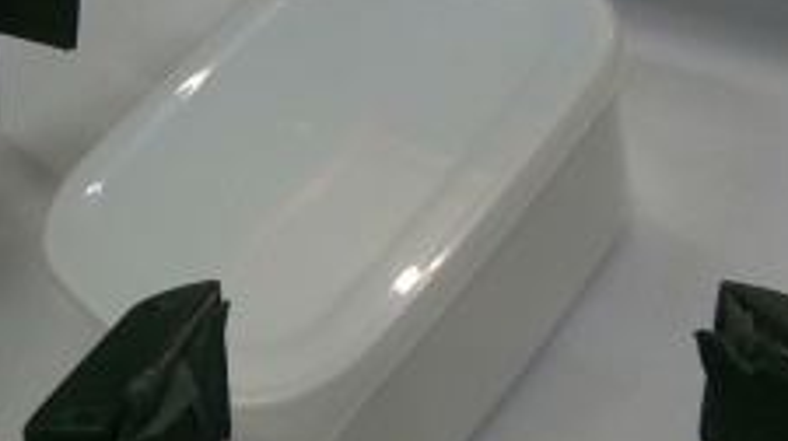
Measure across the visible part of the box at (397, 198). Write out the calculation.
Real size ≈ 12.1 cm
Edges: (211, 35), (551, 333)
Apparent size = √((551 - 211)² + (333 - 35)²) = 452 px
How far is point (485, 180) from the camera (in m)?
0.147
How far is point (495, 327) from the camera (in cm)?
17.8
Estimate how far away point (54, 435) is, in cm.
6.6
